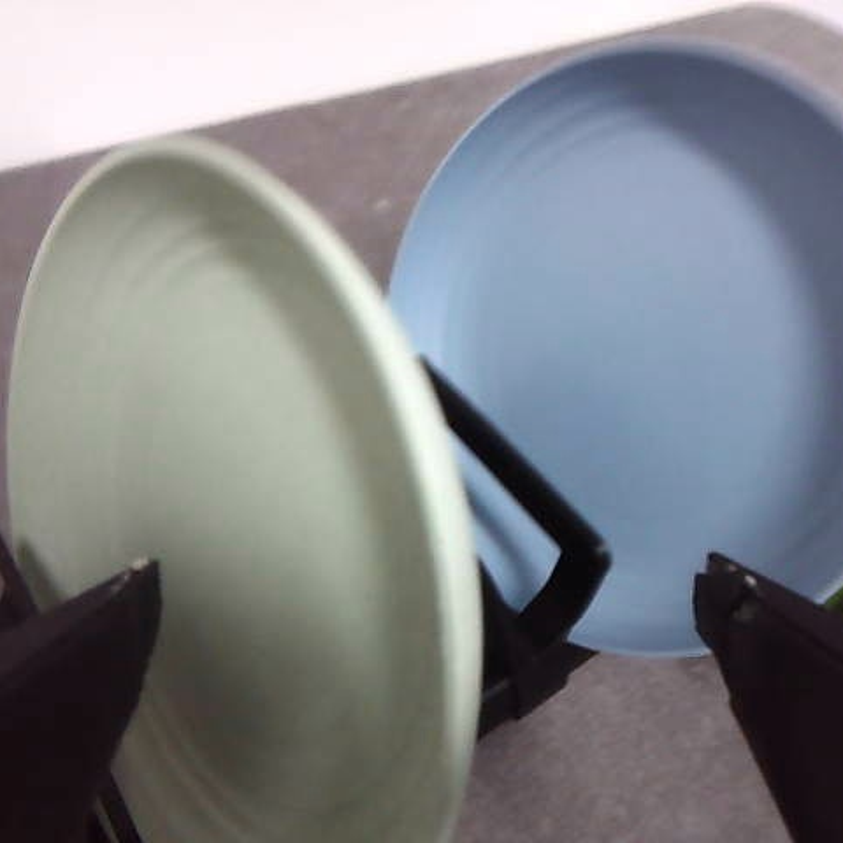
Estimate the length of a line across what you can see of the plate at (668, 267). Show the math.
True size ≈ 20.3 cm
Edges: (553, 71), (832, 589)
Size in the image = √((832 − 553)² + (589 − 71)²) = 588 px
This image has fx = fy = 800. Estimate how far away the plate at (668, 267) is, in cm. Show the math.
Depth = focal length × true size ÷ size in the image = 800 × 20.3 ÷ 588 = 27.6 cm
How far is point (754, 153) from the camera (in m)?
0.26
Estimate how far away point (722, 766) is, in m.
0.09
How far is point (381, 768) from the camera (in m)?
0.16
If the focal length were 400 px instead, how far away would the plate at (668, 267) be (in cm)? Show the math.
Depth = focal length × true size ÷ size in the image = 400 × 20.3 ÷ 588 = 13.8 cm
